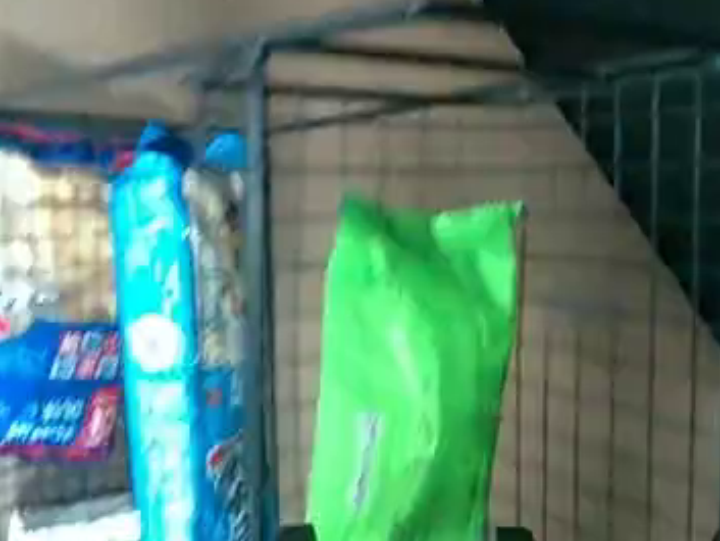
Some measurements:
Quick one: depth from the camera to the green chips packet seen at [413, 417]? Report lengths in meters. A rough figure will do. 0.19
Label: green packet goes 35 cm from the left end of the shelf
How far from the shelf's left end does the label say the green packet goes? The label says it goes 35 cm from the left end of the shelf.
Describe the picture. A blurry view shows a bright green packet in a dark wire basket, with blue and clear packets of food in the section to the left.
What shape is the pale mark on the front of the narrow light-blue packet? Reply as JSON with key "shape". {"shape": "round"}
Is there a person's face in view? No, there is no face in view.
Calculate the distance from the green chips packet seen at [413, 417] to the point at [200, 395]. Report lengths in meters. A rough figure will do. 0.19
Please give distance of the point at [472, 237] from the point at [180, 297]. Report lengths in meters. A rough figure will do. 0.18
